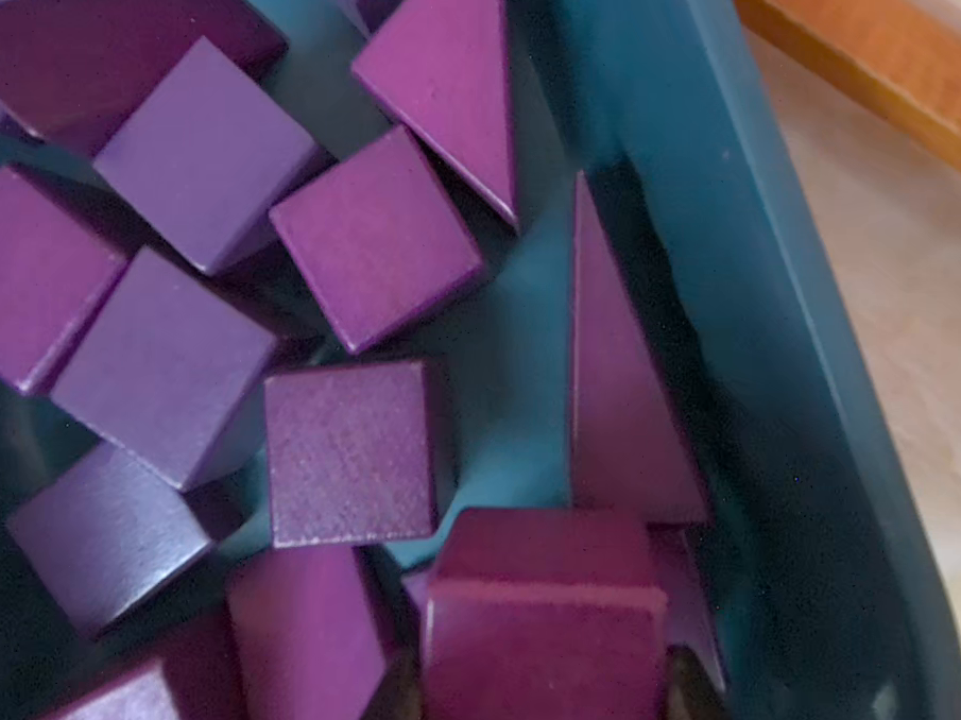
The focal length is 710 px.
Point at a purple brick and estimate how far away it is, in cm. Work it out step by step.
Position in the image: (193, 156)
Edge pixels: (152, 227), (271, 99)
Size in pixels = √((271 − 152)² + (227 − 99)²) = 175 px
Real size ≈ 3.1 cm
Depth = focal length × real size / size in pixels = 710 × 3.1 / 175 = 12.6 cm
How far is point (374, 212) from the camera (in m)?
0.131
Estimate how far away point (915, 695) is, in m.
0.094
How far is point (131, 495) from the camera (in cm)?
13.9
